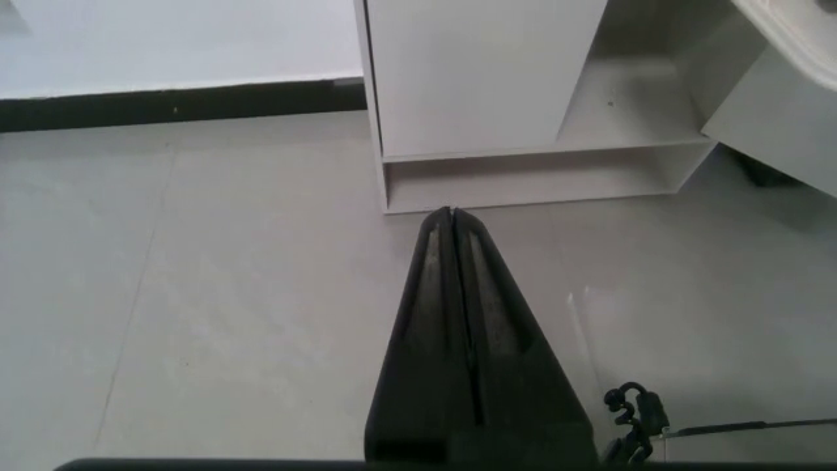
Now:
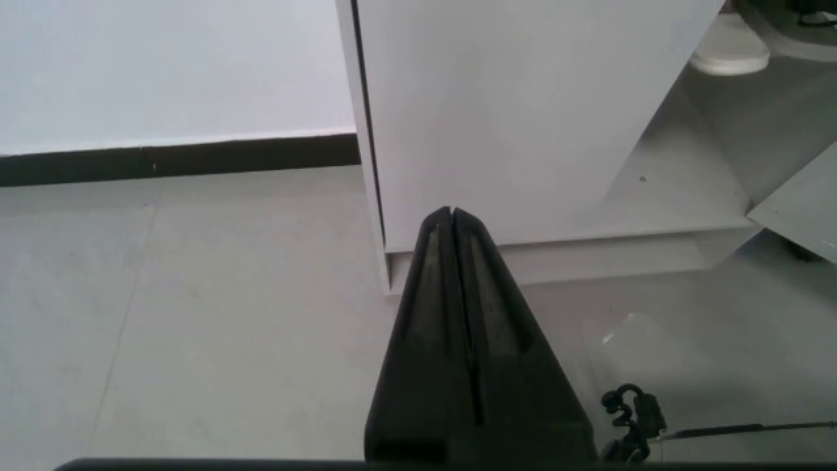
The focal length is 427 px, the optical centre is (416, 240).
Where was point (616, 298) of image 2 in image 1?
[591, 217]
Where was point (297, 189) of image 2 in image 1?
[305, 129]
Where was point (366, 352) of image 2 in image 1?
[370, 261]
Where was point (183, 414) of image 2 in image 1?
[210, 312]
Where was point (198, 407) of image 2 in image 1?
[222, 306]
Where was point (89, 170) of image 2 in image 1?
[117, 114]
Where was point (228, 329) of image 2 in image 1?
[246, 244]
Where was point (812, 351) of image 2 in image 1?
[763, 257]
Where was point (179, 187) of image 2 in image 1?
[198, 130]
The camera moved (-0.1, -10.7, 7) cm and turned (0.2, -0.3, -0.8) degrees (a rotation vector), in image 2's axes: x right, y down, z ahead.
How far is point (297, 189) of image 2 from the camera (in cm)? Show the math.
Same point in image 1: (305, 129)
Lens distortion: small
Without the rotation = (305, 129) rotated by (-0.2, 0.3, 0.8) degrees = (309, 129)
Parallax in y = 129 - 189 = -60 px
Pixels from centre = 129 - 240 = -111 px
Depth = (focal length * move down - pixels from centre * move ahead) / parallax = (427 * (-10.7) - (-111) * 7) / (-60) = (-4568.9 - (-777)) / (-60) = -3791.9 / (-60) = 63.2 cm
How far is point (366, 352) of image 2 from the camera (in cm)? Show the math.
Same point in image 1: (370, 261)
Lens distortion: small
Without the rotation = (370, 261) rotated by (-0.2, 0.3, 0.8) degrees = (372, 262)
Parallax in y = 262 - 352 = -90 px
Pixels from centre = 262 - 240 = 22 px
Depth = (focal length * move down - pixels from centre * move ahead) / parallax = (427 * (-10.7) - 22 * 7) / (-90) = (-4568.9 - 154) / (-90) = -4722.9 / (-90) = 52.5 cm
